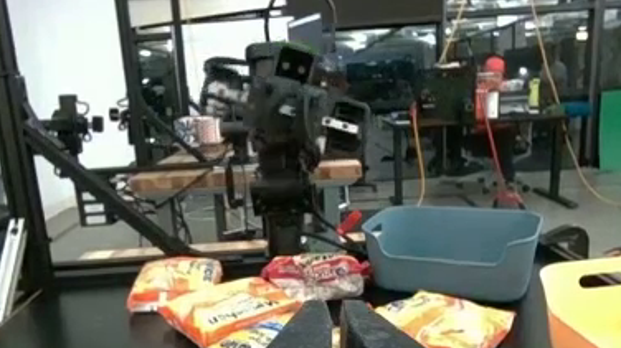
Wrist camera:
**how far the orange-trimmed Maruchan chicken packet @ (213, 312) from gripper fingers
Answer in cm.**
approximately 43.3 centimetres

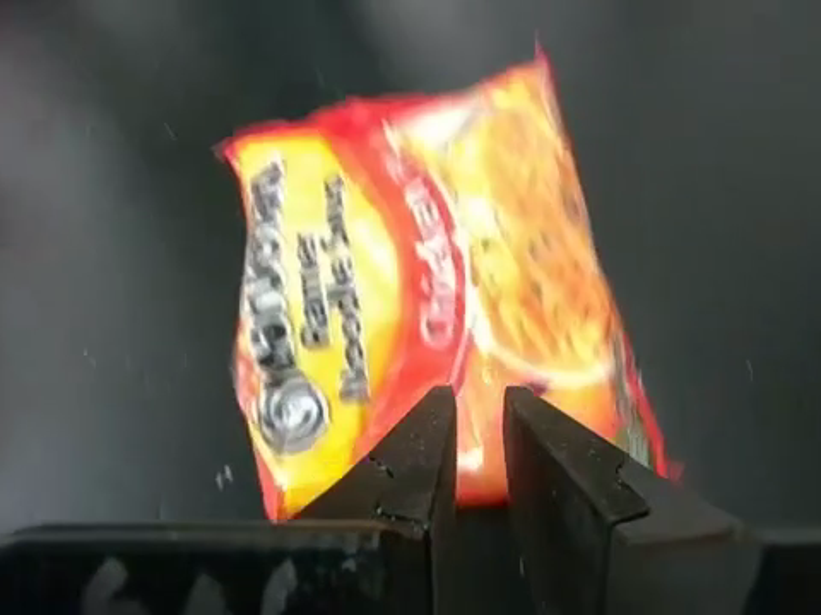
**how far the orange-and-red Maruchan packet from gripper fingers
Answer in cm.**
approximately 4.7 centimetres

